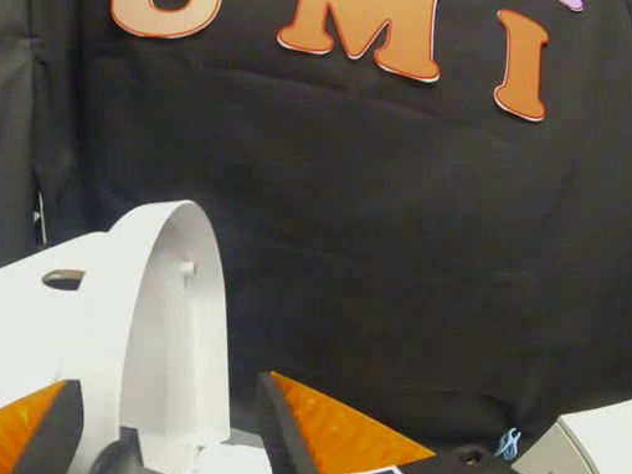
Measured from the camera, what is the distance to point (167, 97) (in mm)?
961

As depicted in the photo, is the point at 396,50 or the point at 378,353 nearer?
the point at 396,50

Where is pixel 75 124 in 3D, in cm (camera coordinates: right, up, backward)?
(-70.9, 39.8, -100.6)

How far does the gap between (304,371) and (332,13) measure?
1166 mm

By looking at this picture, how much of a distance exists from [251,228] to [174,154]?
12.32 inches

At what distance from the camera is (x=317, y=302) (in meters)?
1.118

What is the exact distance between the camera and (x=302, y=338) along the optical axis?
1.155 m

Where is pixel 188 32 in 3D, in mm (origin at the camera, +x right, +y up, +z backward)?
(-299, 629, -900)

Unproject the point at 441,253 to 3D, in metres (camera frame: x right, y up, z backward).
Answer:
(0.353, -0.055, -1.065)

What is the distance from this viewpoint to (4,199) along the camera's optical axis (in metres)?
0.845

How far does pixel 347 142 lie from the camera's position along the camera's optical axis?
98.6 cm

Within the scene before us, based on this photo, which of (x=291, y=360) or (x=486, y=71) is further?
(x=291, y=360)

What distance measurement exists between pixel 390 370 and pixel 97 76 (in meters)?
1.341

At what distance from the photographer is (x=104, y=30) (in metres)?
0.893

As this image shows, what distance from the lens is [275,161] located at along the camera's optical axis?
1006mm

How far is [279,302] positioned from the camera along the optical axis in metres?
1.122

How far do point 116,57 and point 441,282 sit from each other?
1.169m

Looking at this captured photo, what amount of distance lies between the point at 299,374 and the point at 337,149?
76.8cm

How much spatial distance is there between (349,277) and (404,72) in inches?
24.72

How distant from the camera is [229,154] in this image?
100.5cm

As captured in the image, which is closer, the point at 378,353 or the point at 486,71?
the point at 486,71
